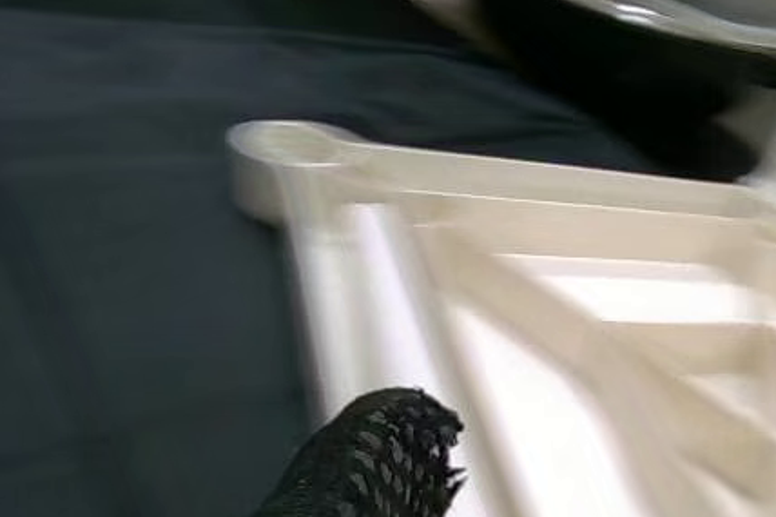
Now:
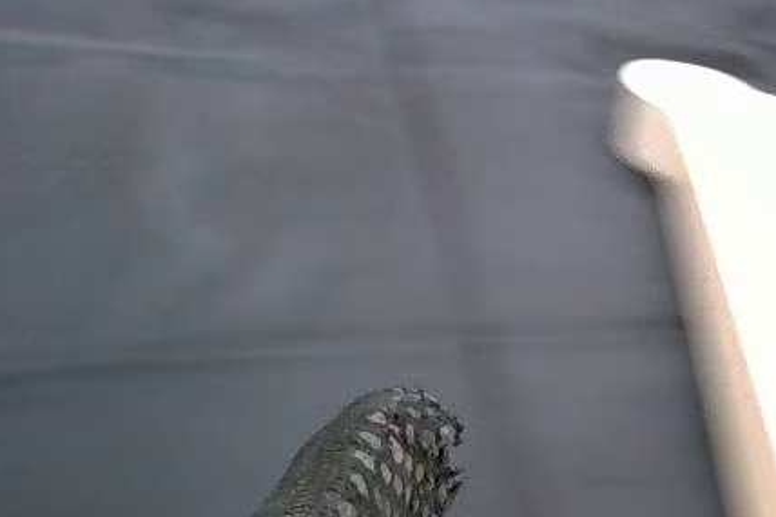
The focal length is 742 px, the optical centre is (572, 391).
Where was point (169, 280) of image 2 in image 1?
out of view
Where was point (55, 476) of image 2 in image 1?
out of view
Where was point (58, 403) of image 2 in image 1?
out of view
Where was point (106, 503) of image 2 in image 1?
out of view
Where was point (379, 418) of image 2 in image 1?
on the gripper
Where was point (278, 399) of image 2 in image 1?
out of view
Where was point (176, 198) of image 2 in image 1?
out of view
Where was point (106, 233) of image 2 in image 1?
out of view
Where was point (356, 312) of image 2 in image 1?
out of view
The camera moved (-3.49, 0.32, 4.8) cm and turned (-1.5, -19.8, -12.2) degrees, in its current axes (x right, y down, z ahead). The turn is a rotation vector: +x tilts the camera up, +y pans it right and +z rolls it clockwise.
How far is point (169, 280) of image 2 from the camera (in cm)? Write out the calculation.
In image 1: out of view, so can't triangulate
Depth by eye ≈ 25.2 cm
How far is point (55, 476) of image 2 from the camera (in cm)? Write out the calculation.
In image 1: out of view, so can't triangulate
Depth by eye ≈ 19.3 cm
